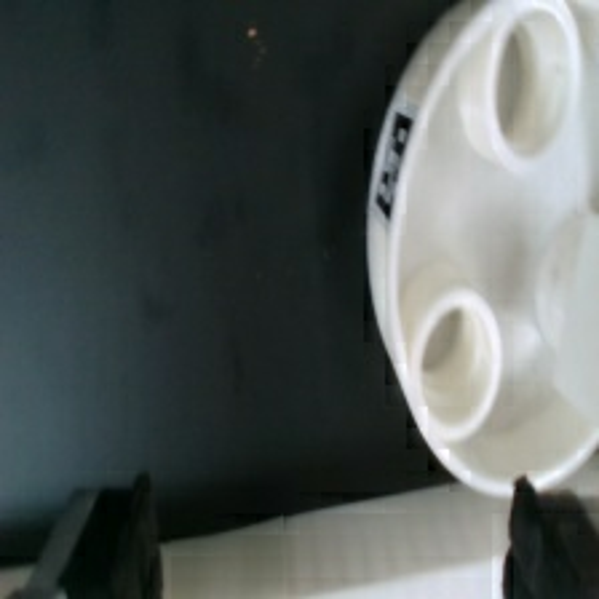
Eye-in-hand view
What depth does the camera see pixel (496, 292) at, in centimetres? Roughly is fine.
17 centimetres
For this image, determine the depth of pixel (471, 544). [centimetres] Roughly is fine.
17 centimetres
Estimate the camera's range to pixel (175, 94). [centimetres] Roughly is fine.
15 centimetres
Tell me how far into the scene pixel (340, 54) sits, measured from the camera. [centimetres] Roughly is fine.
15 centimetres
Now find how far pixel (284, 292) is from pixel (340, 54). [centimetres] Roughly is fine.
6 centimetres
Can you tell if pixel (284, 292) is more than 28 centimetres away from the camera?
no
